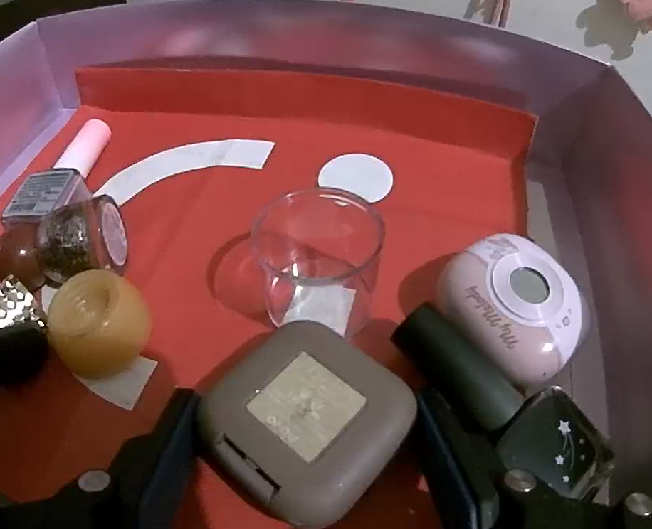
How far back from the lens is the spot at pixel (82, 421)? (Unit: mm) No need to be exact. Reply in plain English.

116 millimetres or so.

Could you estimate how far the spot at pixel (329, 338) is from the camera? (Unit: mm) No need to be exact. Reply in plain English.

Looks like 119 millimetres.

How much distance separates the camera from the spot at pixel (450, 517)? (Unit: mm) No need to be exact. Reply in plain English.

The depth is 78 millimetres.

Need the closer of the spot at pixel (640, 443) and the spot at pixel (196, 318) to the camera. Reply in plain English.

The spot at pixel (640, 443).

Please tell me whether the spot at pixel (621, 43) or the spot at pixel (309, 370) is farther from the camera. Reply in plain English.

The spot at pixel (621, 43) is farther.

